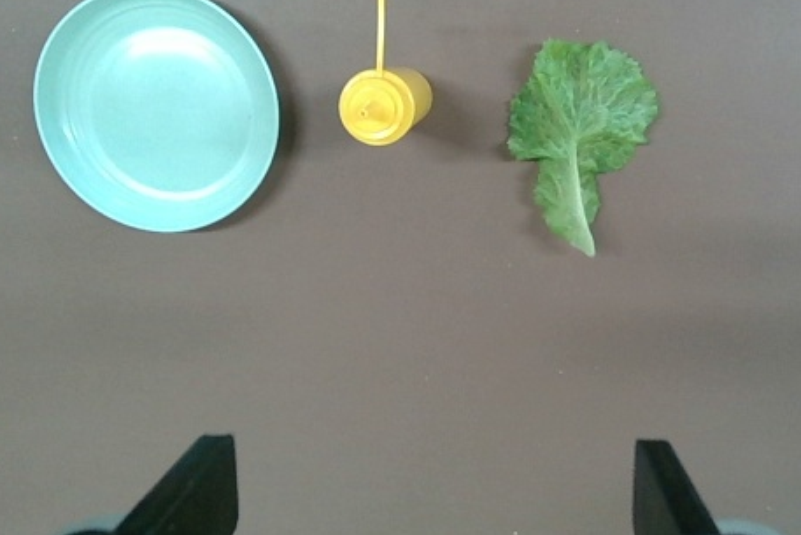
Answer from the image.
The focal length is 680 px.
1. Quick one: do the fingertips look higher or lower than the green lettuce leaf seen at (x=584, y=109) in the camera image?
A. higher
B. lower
B
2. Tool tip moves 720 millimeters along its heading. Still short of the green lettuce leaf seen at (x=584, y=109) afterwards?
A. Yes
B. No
B
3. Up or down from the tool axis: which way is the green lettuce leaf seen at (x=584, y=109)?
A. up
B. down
A
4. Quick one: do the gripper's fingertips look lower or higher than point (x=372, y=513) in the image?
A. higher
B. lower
A
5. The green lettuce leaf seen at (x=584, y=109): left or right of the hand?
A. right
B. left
A
